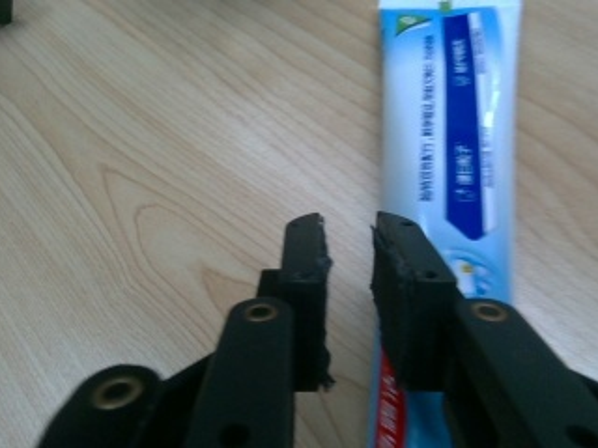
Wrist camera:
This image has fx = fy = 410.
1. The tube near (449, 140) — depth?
13.1cm
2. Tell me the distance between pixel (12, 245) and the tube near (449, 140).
18.3cm
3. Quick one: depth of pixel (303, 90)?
18.0cm
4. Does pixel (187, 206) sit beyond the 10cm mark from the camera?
yes
